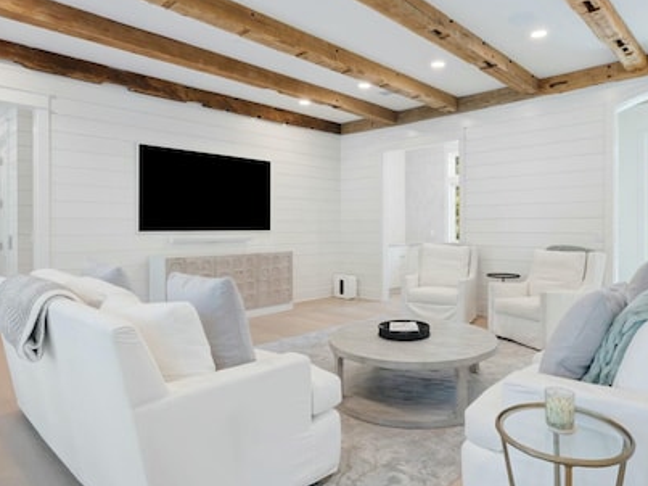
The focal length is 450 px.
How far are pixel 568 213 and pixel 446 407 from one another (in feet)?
9.60

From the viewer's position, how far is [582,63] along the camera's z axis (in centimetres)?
417

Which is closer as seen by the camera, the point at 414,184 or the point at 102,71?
the point at 102,71

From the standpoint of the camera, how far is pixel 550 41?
145 inches

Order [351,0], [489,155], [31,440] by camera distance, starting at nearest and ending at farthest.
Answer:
[31,440] → [351,0] → [489,155]

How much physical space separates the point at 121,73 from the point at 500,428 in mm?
4933

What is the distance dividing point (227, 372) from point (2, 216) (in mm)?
5315

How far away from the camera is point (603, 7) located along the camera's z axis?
2.80m

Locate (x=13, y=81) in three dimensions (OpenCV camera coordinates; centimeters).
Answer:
(-272, -145, 435)

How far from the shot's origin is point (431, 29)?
328 centimetres

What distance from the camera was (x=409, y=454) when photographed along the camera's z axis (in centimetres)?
224

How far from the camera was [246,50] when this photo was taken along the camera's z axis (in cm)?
422

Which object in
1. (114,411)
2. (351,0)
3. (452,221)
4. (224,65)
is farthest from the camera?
(452,221)

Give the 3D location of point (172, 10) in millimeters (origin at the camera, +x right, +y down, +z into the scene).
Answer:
(-1004, -1587, 3160)

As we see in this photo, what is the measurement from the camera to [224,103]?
5.63m

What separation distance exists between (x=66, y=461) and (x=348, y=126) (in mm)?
5614

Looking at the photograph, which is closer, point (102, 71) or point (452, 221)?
point (102, 71)

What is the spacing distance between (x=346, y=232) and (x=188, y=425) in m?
5.56

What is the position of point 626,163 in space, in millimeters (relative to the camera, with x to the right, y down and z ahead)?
(4047, -1065, 5520)

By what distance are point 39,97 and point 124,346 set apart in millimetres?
3996

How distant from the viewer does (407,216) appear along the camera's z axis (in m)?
8.07

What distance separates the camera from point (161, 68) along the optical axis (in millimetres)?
4734

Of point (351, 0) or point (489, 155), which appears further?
point (489, 155)
